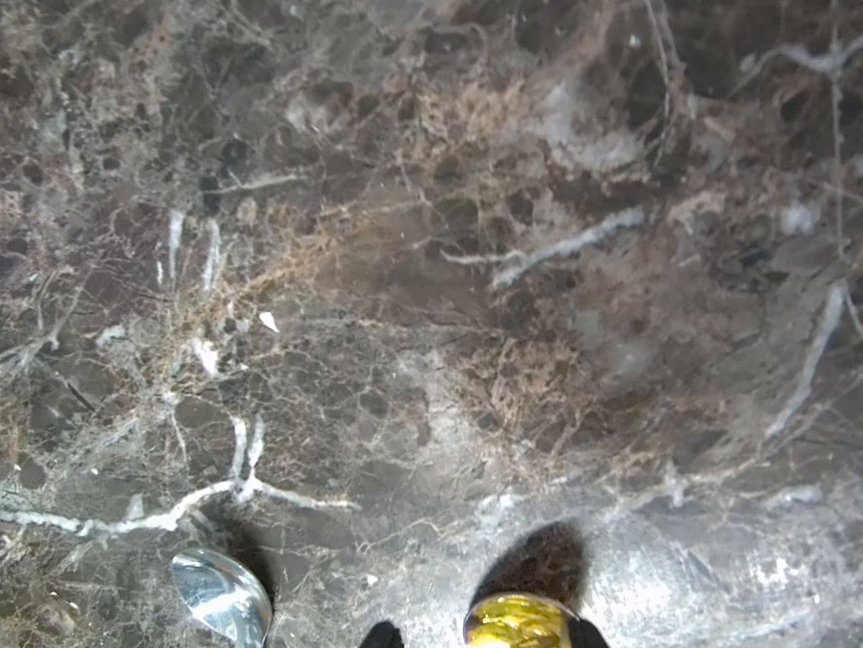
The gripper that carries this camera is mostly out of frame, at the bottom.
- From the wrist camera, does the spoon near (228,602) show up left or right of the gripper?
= left
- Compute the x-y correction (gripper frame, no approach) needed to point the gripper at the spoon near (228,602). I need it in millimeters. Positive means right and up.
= -99, -66
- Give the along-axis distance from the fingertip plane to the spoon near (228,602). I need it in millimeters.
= 60
